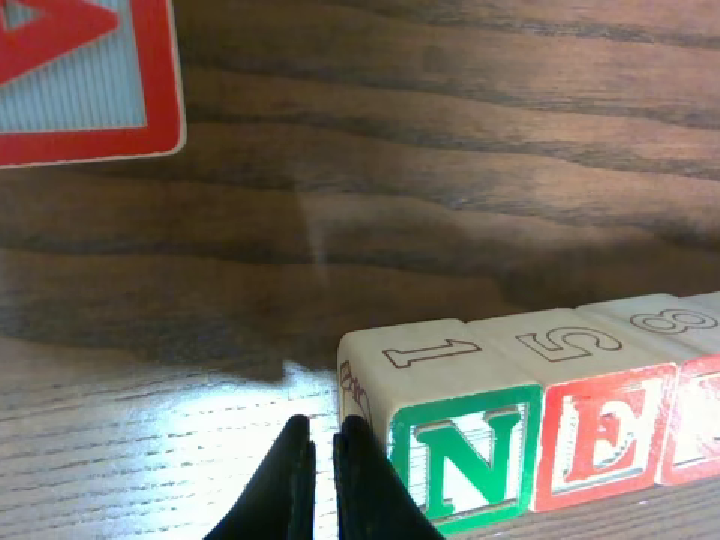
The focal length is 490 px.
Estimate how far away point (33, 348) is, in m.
0.092
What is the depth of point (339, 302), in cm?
10.5
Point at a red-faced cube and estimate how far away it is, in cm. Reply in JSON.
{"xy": [606, 380], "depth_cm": 8.7}
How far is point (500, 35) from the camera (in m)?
0.097
